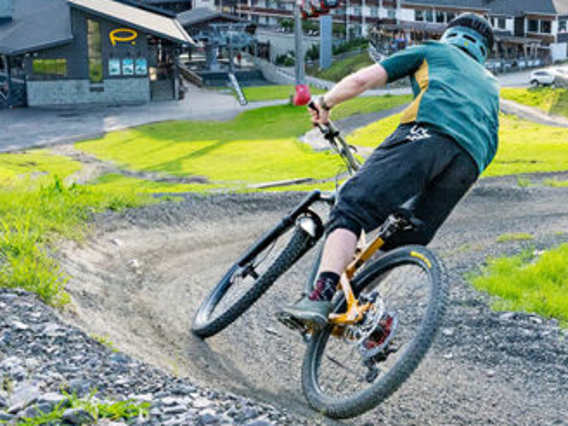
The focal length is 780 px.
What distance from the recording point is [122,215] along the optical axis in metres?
13.9

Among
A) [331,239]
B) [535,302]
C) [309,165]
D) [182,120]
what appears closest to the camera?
[331,239]

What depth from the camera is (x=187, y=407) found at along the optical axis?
18.9 feet

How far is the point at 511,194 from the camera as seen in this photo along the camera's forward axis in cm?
1844

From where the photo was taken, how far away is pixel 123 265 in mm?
11807

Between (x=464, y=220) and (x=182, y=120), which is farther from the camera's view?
(x=182, y=120)

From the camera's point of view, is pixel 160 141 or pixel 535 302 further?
pixel 160 141

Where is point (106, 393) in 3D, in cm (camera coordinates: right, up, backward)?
(-125, -129, -593)

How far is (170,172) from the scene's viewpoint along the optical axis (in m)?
38.8

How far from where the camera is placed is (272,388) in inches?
296

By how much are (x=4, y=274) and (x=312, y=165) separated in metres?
27.0

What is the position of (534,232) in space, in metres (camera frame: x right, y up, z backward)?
(4.82, -0.40, -14.63)

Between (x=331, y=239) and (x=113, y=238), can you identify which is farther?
(x=113, y=238)

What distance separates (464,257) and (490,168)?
17.5 meters

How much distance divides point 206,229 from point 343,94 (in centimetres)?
849

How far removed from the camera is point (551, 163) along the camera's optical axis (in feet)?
102

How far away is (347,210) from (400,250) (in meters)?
0.55

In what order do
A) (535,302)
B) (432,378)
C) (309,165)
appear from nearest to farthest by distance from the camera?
1. (432,378)
2. (535,302)
3. (309,165)

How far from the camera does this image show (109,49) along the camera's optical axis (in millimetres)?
72264

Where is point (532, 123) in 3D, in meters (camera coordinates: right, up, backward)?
(17.65, 6.31, -53.51)

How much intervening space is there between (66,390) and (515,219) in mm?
12060

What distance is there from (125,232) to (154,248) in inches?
22.9

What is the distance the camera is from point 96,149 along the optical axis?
5050cm
